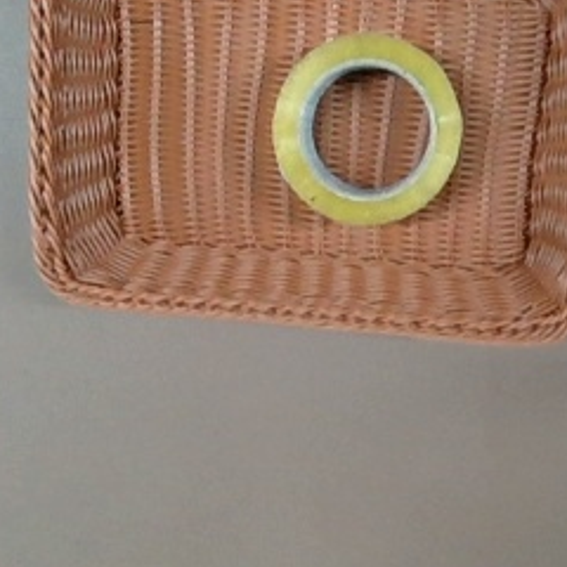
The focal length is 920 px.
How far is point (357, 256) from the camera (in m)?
0.611
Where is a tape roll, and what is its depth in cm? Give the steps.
Location: (348, 204)
Edge pixels: (367, 34), (367, 223)
Size in pixels = 223 - 34 = 189 px
True size: about 11.1 cm
Distance = focal length * true size / size in pixels = 920 * 11.1 / 189 = 54.0 cm
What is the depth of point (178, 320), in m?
0.627
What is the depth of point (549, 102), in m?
0.577
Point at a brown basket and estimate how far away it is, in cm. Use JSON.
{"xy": [180, 3], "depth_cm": 58.3}
